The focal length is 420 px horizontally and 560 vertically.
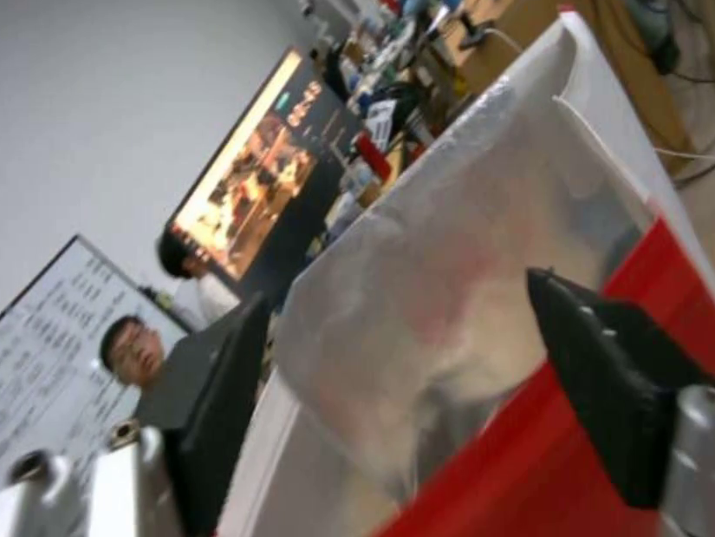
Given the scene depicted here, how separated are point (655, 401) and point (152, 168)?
3097 millimetres

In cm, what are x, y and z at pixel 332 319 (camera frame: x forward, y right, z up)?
(40.5, -2.4, -3.7)

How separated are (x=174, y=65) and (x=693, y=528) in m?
3.681

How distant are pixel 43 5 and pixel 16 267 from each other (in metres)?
1.429

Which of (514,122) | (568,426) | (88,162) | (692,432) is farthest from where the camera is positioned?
(88,162)

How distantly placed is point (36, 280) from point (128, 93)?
4.034ft

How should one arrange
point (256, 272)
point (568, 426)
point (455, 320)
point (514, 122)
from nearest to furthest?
point (568, 426), point (514, 122), point (455, 320), point (256, 272)

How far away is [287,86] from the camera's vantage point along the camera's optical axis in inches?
50.79

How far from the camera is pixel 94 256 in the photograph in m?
2.290

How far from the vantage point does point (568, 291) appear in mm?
116

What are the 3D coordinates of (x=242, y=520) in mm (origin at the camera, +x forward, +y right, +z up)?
(288, -79, -130)

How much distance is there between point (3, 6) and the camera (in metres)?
2.512

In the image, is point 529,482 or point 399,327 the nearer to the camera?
point 529,482

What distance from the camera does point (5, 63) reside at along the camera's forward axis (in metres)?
2.404

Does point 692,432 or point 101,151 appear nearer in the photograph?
point 692,432

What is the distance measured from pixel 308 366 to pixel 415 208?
0.148 meters

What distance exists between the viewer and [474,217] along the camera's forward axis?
1.134 ft

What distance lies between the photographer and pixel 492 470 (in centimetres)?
14.0

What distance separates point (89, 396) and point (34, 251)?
644 millimetres

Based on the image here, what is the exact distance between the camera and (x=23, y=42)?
2.514 m

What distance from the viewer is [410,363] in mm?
407

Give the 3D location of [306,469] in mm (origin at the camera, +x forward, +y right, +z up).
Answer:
(351, -42, -126)
